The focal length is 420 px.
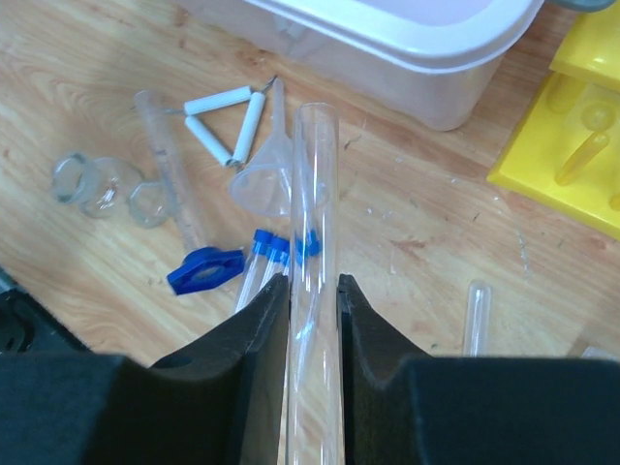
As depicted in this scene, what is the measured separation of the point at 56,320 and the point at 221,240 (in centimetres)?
17.2

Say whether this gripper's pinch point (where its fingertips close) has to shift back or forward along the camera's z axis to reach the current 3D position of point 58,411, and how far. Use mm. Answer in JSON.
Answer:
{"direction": "back", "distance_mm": 116}

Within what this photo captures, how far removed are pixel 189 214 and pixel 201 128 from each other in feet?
0.23

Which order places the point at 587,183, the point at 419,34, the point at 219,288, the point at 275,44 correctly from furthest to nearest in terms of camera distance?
the point at 219,288 > the point at 275,44 > the point at 587,183 > the point at 419,34

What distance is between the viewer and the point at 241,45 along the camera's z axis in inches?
13.41

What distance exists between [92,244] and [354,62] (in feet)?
0.89

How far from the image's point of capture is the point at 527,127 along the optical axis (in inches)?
9.71

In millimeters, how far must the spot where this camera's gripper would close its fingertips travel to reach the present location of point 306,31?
138

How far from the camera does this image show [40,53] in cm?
41.7

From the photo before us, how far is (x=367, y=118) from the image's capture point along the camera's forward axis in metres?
0.30

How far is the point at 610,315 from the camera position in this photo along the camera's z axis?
0.23m

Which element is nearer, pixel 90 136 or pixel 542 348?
pixel 542 348

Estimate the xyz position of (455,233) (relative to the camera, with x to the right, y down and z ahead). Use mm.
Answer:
(95, 1, 266)

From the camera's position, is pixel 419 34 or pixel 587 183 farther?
pixel 587 183

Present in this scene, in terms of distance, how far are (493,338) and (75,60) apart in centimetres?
43.1

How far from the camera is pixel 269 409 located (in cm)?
10.9

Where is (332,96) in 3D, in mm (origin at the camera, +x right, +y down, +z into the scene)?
(17, -101, 308)

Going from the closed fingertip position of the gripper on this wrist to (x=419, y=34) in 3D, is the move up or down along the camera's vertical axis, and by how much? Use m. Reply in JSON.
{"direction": "up", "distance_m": 0.087}

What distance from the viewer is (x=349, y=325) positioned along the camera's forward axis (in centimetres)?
9.8

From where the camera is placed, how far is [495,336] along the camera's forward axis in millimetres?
250

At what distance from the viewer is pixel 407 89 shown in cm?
21.7

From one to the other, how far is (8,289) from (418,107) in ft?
1.27

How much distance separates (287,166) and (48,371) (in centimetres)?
27.8

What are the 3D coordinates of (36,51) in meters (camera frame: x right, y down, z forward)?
(-0.268, -0.177, 0.419)

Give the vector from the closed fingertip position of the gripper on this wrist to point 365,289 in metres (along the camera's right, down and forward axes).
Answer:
(0.036, 0.020, 0.131)

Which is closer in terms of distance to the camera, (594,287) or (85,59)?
(594,287)

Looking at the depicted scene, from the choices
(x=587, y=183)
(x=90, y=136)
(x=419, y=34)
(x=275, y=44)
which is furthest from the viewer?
(x=90, y=136)
